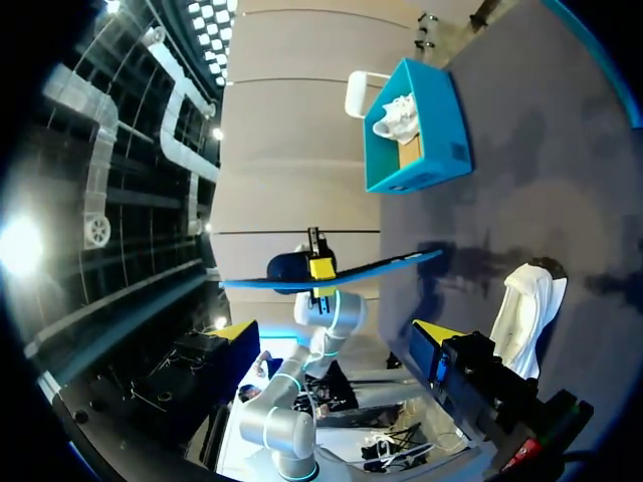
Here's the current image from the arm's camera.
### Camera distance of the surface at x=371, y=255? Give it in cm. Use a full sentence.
The surface at x=371, y=255 appears at a camera distance of 184 cm.

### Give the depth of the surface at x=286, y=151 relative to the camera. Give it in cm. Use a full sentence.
The surface at x=286, y=151 appears at a camera distance of 171 cm.

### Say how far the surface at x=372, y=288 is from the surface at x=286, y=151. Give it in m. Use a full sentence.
From the surface at x=372, y=288 to the surface at x=286, y=151 it is 1.50 m.

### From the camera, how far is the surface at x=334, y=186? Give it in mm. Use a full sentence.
Relative to the camera, the surface at x=334, y=186 sits at a depth of 1782 mm.

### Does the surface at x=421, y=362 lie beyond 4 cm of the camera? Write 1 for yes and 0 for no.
1

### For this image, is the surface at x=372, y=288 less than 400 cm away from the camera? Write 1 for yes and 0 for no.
1

